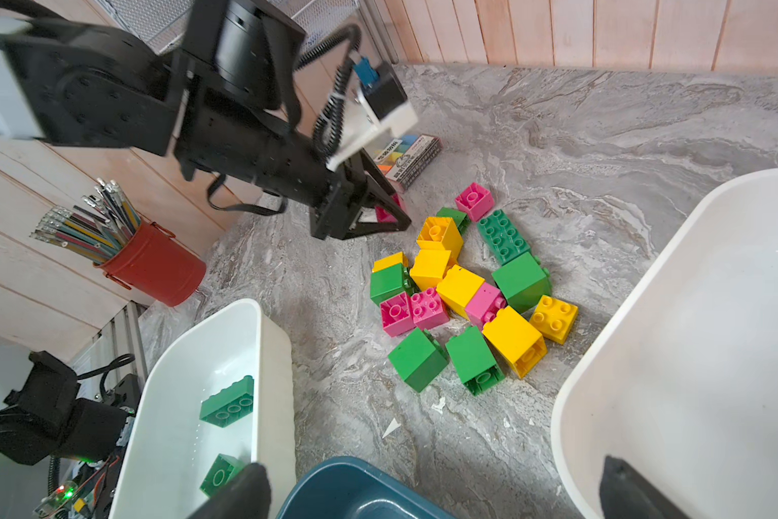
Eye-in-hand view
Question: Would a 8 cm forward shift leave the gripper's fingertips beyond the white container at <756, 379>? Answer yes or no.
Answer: No.

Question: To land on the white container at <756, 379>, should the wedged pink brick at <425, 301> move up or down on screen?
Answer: down

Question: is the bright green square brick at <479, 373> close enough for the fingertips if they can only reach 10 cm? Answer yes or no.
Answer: No.

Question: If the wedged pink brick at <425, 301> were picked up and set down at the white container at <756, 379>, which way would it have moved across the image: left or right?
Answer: right

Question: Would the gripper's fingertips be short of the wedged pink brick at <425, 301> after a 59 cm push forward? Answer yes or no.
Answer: No.

